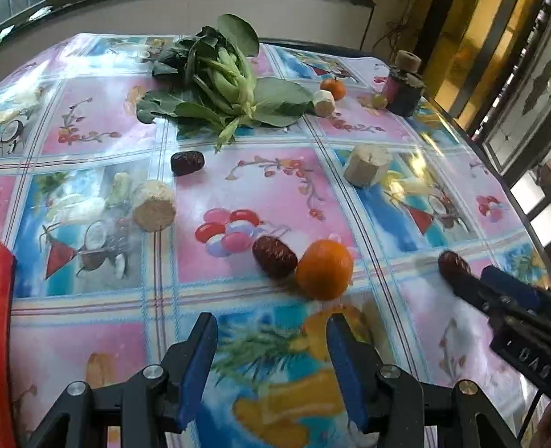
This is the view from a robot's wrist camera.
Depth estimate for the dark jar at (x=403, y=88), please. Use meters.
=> Roughly 0.300 m.
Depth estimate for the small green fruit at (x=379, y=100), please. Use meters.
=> Roughly 0.319 m.
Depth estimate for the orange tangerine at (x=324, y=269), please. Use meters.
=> Roughly 0.139 m.
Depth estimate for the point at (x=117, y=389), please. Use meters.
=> Roughly 0.065 m.
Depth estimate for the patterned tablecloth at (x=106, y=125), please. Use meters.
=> Roughly 0.223 m.
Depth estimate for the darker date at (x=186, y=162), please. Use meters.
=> Roughly 0.193 m.
